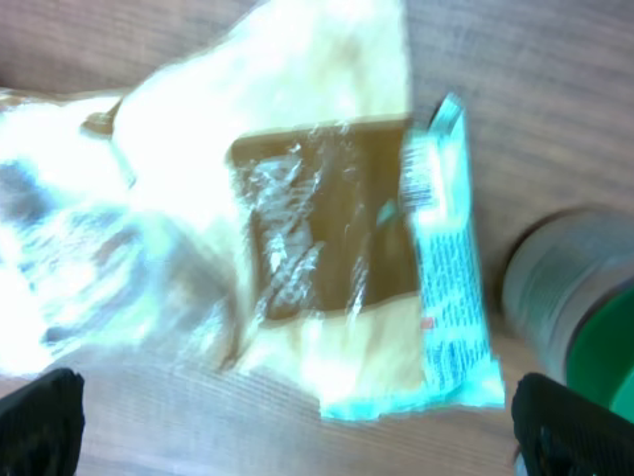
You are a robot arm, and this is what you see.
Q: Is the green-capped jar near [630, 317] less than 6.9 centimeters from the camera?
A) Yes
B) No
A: B)
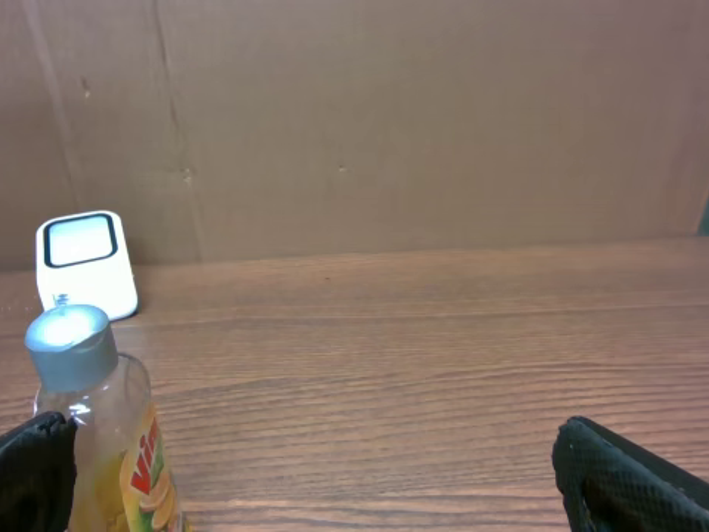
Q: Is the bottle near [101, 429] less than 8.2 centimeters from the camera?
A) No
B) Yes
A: A)
